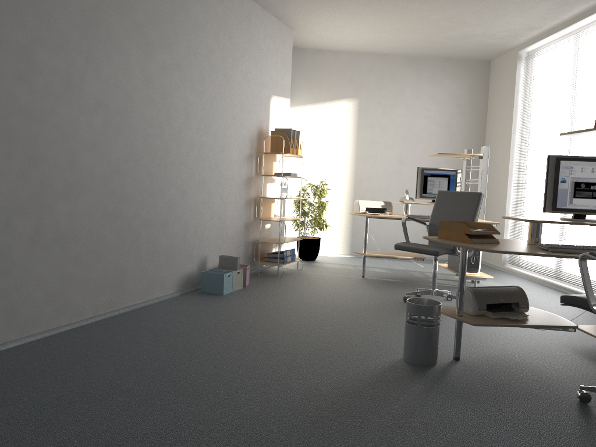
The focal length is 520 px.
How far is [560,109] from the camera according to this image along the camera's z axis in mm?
6000

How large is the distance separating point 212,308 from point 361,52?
4.82 meters

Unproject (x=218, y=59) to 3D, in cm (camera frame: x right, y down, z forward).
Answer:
(-77, -160, 501)

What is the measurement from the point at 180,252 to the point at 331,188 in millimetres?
3432

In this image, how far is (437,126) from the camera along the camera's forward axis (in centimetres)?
766

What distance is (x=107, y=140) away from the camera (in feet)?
12.2

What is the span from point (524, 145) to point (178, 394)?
598cm

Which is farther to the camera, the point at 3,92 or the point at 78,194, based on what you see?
the point at 78,194

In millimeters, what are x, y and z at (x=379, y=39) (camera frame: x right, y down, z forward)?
(1080, -2425, 6817)

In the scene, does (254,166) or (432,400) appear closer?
(432,400)

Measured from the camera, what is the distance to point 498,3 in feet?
17.5

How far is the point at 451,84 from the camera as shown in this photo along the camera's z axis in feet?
25.0

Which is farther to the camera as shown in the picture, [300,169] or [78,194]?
[300,169]

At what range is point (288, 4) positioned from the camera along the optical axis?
222 inches

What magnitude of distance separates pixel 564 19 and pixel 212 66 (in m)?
3.91

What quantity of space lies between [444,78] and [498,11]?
6.74ft

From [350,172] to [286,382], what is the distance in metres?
5.20

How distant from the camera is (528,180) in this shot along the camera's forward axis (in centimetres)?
658

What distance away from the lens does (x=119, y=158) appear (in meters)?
3.84

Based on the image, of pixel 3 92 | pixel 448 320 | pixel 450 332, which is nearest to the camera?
pixel 3 92

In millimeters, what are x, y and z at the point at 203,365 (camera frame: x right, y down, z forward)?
(-533, 802, 2911)

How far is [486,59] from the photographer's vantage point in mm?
7545

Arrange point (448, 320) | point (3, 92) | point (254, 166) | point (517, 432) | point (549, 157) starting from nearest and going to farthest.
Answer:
1. point (517, 432)
2. point (3, 92)
3. point (549, 157)
4. point (448, 320)
5. point (254, 166)
